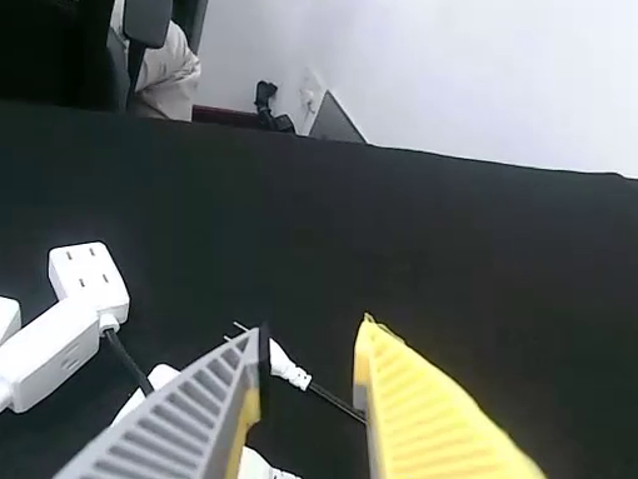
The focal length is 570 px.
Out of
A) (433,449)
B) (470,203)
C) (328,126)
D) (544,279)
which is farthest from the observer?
(328,126)

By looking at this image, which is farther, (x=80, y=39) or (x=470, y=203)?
(x=80, y=39)

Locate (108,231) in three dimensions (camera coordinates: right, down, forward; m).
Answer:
(-0.130, -0.005, 0.348)

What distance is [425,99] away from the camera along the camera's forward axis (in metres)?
1.110

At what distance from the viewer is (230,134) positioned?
471 mm

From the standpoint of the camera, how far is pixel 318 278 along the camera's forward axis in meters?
0.380

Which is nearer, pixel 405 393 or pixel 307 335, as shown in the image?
pixel 405 393

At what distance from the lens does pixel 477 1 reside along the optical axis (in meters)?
0.989

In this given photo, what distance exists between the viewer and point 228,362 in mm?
116

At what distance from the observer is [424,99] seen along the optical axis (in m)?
1.114

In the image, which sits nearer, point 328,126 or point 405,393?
point 405,393

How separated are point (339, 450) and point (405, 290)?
14.1cm

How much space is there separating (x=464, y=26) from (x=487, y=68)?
9.8 cm

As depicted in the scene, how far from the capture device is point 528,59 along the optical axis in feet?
2.967

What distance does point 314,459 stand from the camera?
28.2 cm

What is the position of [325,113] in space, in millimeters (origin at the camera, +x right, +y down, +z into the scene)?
(17, -322, 1449)

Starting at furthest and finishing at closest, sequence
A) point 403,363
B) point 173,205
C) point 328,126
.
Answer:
point 328,126 > point 173,205 > point 403,363

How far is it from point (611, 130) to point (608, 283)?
1.222 ft

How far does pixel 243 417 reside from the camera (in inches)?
4.26

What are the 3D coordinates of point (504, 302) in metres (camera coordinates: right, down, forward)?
(0.139, 0.047, 0.431)

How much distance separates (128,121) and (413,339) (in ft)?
0.884

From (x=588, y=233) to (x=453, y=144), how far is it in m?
0.522

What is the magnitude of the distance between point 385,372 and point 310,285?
26.0 cm
